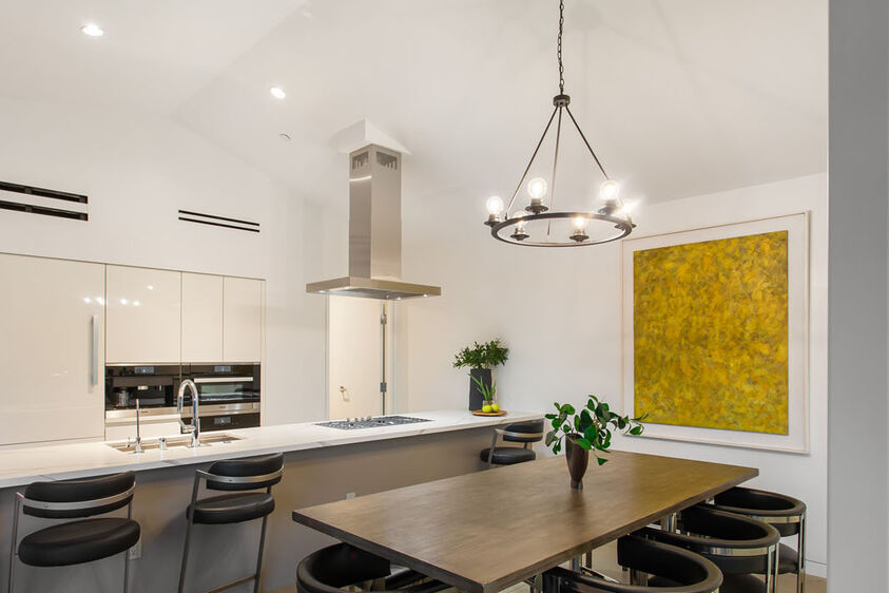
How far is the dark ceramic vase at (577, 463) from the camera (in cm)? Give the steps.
Opposite edges: (576, 440), (576, 490)
Physical size ≈ 22.2 cm
Size in the image = 490 − 440 = 50 px
Focal length ≈ 570 px
Depth = focal length × physical size / size in the image = 570 × 22.2 / 50 = 253.1 cm
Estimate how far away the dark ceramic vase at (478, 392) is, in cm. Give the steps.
Opposite edges: (480, 368), (480, 410)
Physical size ≈ 38.6 cm
Size in the image = 410 − 368 = 42 px
Depth = focal length × physical size / size in the image = 570 × 38.6 / 42 = 523.9 cm
